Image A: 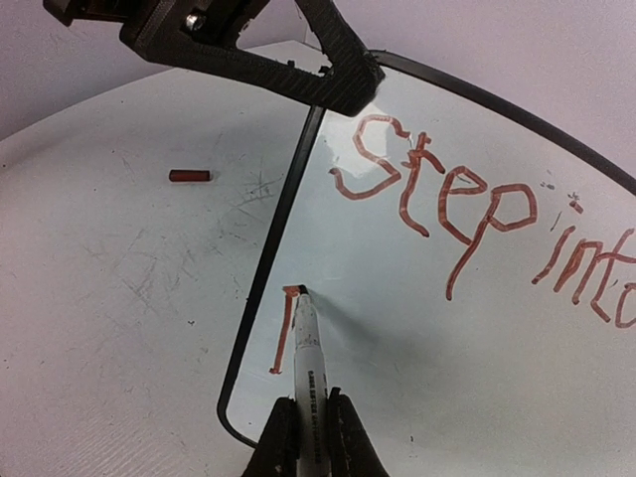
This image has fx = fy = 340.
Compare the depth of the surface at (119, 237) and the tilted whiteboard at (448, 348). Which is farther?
surface at (119, 237)
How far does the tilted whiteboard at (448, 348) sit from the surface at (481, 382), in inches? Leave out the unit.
1.0
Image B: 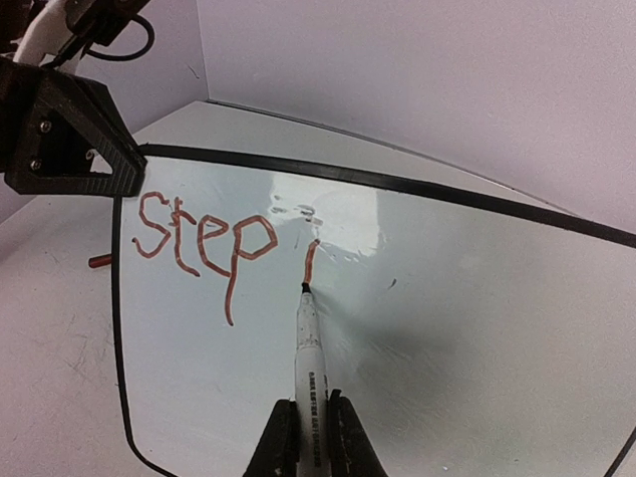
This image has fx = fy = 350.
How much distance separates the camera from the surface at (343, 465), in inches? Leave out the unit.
2.4
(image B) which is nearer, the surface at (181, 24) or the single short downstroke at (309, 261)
single short downstroke at (309, 261)
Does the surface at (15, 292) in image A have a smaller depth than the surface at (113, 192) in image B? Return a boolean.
false
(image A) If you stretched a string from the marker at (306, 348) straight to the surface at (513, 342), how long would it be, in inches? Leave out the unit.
3.4
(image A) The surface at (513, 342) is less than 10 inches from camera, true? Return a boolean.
true
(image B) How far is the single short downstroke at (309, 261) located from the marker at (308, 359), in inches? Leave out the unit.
1.7
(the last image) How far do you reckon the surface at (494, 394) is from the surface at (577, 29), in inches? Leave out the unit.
18.0
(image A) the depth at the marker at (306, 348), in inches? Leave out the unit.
4.2
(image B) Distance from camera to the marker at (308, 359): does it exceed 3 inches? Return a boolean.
true
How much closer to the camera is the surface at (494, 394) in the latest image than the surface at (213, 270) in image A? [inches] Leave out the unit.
5.8
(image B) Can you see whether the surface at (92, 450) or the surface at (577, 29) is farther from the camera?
surface at (577, 29)
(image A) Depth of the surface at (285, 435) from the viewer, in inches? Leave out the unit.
2.7
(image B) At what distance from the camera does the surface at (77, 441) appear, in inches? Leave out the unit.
8.1
